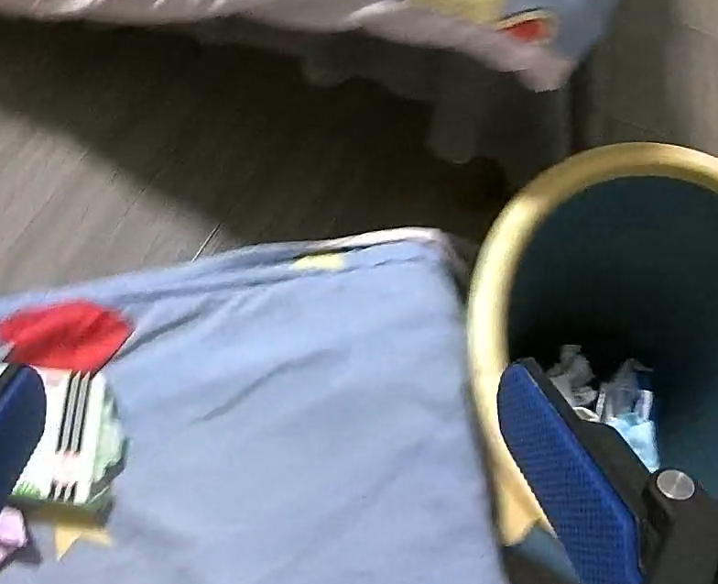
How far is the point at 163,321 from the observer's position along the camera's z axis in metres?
0.30

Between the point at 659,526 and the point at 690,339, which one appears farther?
the point at 690,339

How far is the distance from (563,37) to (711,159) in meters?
0.15

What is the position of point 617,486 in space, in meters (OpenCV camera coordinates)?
(0.041, 0.031, 0.077)

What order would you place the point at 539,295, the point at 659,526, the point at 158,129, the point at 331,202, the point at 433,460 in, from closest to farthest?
the point at 659,526
the point at 433,460
the point at 539,295
the point at 331,202
the point at 158,129

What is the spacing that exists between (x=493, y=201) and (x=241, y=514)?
469 mm

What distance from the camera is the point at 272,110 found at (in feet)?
2.29

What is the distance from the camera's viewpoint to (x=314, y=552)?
252 millimetres

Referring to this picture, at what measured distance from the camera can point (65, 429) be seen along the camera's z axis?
0.26m

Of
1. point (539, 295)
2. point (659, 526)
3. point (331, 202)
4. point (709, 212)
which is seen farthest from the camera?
point (331, 202)

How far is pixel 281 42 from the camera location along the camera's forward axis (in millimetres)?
493

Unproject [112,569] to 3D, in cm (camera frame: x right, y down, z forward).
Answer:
(-12.0, 14.9, 24.7)

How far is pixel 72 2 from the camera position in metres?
0.50

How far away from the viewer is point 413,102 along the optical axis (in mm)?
693

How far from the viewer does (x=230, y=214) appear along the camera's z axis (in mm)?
627

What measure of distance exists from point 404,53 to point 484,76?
7.7 cm

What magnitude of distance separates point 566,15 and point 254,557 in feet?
0.99

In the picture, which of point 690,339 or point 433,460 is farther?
point 690,339

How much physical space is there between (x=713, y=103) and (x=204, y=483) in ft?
2.73

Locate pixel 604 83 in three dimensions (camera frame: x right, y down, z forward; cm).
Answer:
(36.1, -27.9, 71.1)

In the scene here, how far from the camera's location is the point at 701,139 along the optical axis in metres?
0.66

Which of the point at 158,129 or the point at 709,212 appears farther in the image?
the point at 158,129

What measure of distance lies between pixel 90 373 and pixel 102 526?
8.5cm
